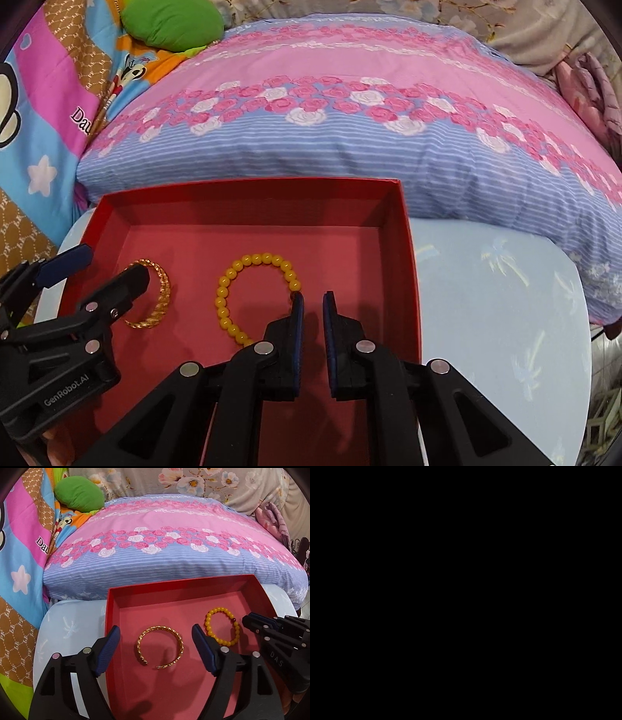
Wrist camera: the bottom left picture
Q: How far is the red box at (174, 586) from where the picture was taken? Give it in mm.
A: 162 millimeters.
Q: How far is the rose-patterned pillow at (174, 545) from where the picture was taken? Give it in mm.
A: 233 millimeters.
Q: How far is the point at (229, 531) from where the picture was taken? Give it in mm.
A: 317 millimeters.
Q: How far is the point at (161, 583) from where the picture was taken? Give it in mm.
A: 155 millimeters.
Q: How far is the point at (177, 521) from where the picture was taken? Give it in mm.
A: 333 millimeters.
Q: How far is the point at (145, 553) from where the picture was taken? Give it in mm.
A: 216 millimeters.
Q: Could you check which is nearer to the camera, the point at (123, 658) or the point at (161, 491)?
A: The point at (123, 658).
